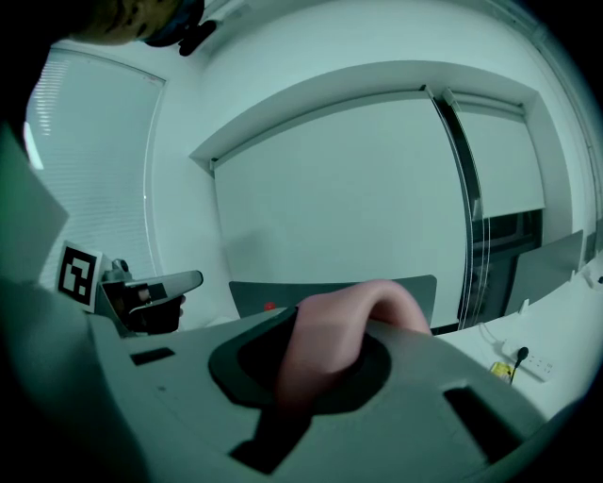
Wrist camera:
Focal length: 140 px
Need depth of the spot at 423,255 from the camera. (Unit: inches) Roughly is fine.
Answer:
About 18 in from the camera.
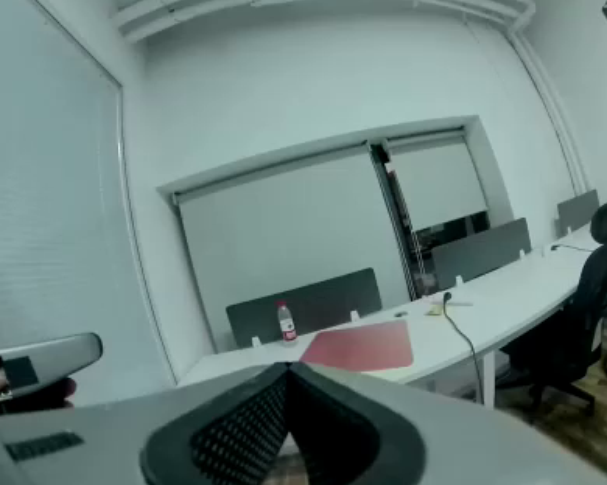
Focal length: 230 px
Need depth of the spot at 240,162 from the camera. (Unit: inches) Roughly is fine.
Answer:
About 50 in from the camera.
